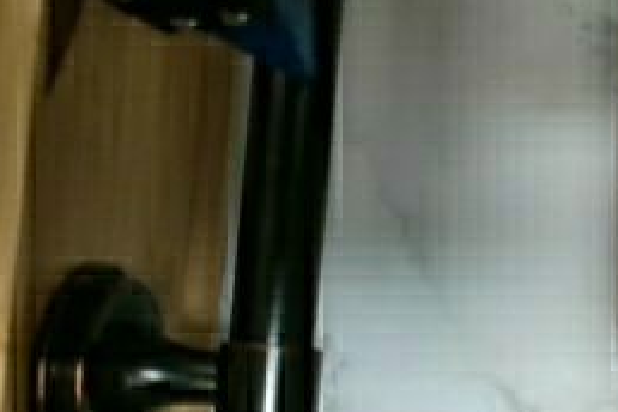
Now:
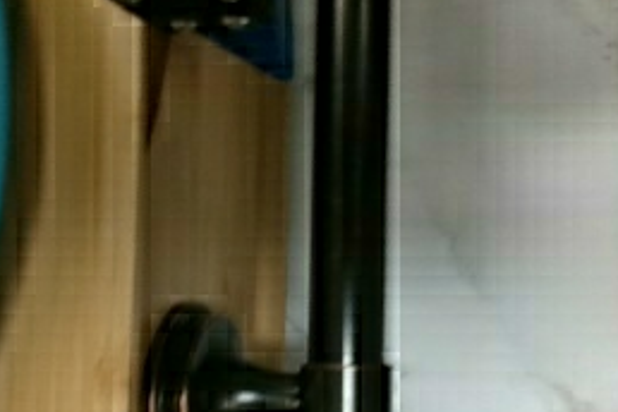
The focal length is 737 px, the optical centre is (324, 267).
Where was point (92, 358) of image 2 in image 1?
out of view
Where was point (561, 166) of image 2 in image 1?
[525, 154]
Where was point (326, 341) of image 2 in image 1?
[251, 318]
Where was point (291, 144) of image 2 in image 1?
[240, 110]
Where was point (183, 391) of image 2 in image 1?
[79, 362]
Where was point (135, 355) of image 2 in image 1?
[18, 314]
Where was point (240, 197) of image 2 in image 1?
[175, 158]
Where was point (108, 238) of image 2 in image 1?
out of view
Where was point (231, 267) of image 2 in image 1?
[158, 232]
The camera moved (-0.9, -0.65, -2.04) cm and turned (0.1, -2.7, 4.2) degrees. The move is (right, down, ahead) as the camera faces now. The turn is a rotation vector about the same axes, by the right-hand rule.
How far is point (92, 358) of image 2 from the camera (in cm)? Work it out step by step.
In image 1: out of view, so can't triangulate
Estimated depth ~ 16.5 cm
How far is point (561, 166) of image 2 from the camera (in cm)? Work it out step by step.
In image 1: (525, 154)
Lens distortion: small
Without the rotation = (525, 154) rotated by (-0.1, 2.7, -4.2) degrees = (554, 138)
Parallax in y = 138 - 166 = -28 px
Pixels from centre = 138 - 267 = -129 px
Depth = (focal length * move down - pixels from centre * move ahead) / parallax = (737 * (-0.65) - (-129) * (-2.04)) / (-28) = (-479.05 - 263.16) / (-28) = -742.21 / (-28) = 26.5 cm
